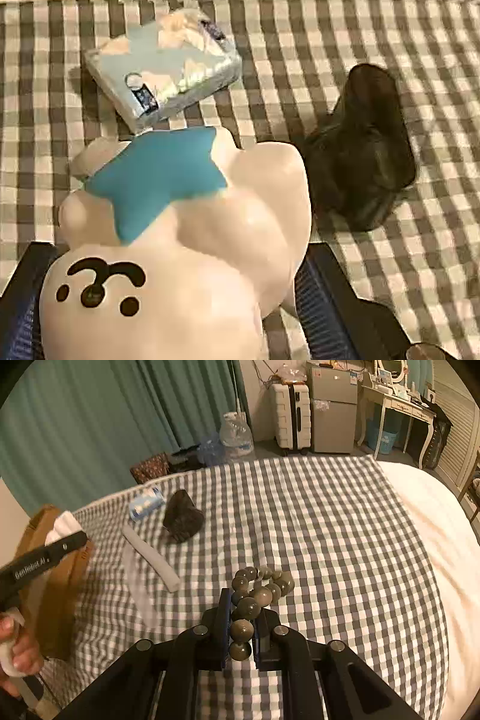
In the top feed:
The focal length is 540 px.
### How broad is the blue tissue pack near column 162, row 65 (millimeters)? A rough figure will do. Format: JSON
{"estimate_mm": 74}

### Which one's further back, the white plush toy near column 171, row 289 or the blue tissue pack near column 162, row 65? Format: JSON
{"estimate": "blue tissue pack"}

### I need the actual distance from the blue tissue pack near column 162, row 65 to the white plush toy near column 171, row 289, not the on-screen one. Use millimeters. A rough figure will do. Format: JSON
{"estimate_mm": 203}

